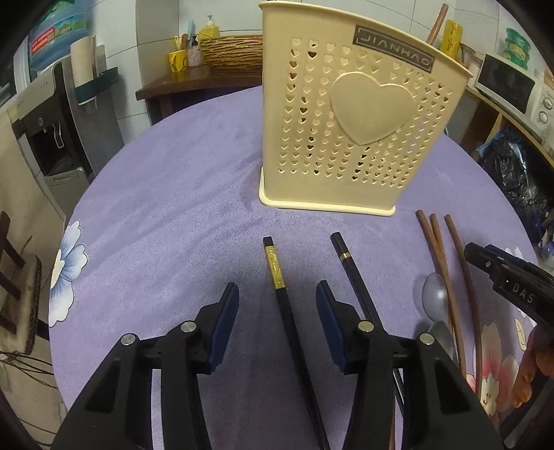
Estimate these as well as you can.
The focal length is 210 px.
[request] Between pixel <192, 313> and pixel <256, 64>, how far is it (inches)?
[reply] Looks like 28.1 in.
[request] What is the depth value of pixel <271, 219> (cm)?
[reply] 16.9 cm, roughly.
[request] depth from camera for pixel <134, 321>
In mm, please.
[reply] Roughly 110 mm from the viewpoint.
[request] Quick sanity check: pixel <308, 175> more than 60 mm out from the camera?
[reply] yes
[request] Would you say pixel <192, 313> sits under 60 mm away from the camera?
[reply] no
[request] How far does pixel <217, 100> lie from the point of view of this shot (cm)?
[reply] 32.8 cm.
